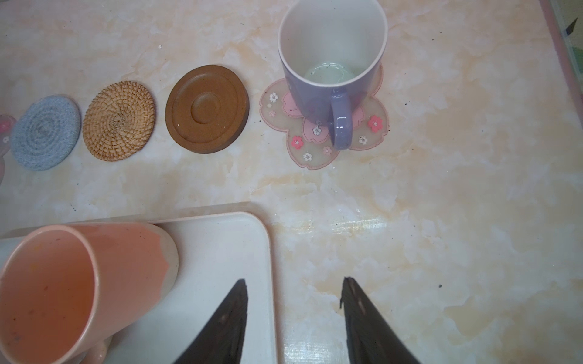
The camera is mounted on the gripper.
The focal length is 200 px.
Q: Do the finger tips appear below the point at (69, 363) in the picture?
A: No.
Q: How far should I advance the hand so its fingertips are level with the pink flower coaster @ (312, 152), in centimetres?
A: 16.3 centimetres or so.
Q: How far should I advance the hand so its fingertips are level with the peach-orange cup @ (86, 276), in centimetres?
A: 7.6 centimetres or so.
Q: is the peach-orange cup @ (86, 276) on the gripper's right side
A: no
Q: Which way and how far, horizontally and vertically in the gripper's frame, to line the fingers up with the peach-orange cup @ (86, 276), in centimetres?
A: It's 20.6 centimetres left and 8.5 centimetres down in the gripper's frame.
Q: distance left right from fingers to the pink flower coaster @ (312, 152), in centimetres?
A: Looks like 2.2 centimetres right.
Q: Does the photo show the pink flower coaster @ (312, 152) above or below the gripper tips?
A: In the photo, the pink flower coaster @ (312, 152) is above the gripper tips.
